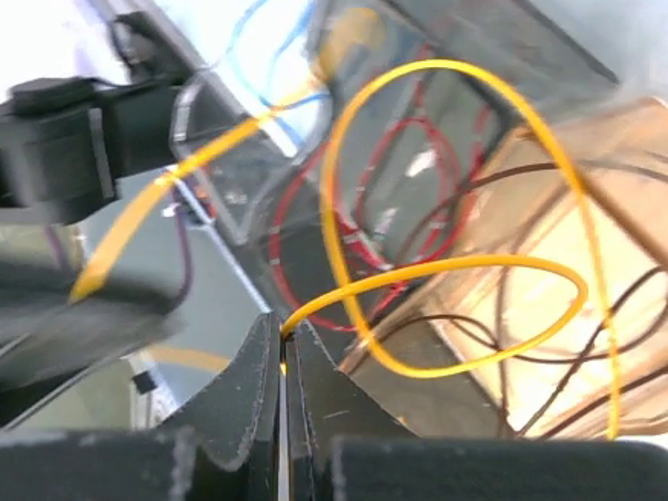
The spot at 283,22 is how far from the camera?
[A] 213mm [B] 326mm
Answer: B
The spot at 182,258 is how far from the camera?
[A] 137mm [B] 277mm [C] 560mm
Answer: C
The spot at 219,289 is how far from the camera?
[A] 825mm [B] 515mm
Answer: B
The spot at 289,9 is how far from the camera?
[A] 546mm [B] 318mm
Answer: B
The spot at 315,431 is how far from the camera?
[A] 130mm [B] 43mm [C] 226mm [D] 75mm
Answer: D
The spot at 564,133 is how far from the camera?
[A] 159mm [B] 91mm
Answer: A
